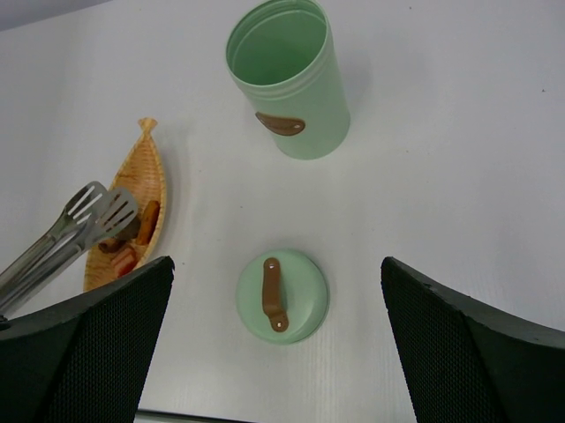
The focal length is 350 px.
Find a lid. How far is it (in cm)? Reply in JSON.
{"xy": [281, 295], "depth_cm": 37.4}
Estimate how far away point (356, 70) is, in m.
0.47
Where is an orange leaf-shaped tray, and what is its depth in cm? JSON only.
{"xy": [139, 174], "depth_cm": 50.0}
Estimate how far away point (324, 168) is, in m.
0.44
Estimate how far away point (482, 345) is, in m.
0.07
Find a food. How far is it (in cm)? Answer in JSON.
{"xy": [150, 218], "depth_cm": 45.5}
